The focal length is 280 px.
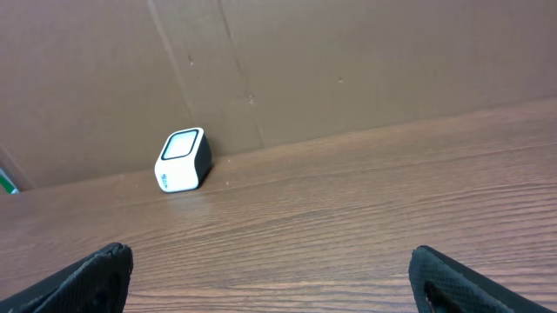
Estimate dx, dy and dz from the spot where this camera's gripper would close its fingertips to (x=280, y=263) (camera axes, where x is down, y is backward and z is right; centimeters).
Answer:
(9.5, -24.4, 0.6)

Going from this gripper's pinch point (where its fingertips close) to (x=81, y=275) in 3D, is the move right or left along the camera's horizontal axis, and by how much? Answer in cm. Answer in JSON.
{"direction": "left", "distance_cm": 4.8}

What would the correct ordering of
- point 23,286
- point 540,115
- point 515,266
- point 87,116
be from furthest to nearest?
1. point 87,116
2. point 540,115
3. point 23,286
4. point 515,266

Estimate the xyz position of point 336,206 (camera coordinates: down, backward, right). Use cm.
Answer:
(7.4, -40.9, 8.7)

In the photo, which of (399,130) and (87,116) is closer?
(399,130)

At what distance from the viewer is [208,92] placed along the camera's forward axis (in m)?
0.633

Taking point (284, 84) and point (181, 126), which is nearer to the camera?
point (284, 84)

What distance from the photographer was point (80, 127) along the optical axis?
2.418ft

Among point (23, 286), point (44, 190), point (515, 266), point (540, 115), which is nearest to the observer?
point (515, 266)

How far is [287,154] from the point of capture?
606mm

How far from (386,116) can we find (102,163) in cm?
75.2

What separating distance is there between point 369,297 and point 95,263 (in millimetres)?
263

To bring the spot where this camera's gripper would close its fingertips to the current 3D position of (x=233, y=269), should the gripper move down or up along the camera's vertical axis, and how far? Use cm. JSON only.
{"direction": "down", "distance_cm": 10.6}

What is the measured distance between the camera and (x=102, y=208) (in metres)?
0.602

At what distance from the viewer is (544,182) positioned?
0.350 m

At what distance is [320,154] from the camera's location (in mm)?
566

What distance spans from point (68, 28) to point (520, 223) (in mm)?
862

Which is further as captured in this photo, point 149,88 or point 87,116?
point 87,116

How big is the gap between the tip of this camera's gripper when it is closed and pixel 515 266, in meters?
0.289

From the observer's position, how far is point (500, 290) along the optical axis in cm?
6.5

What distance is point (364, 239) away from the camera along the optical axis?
1.113 feet

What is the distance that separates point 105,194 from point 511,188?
2.527 feet

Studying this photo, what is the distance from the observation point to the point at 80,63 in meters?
0.649

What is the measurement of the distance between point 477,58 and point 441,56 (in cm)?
6.5

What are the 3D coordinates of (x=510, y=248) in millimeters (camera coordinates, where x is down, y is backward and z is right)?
(93, -280, 235)

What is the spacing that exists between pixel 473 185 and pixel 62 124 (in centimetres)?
91.7

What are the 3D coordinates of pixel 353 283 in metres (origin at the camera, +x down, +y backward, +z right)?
(0.132, -0.288, 0.080)
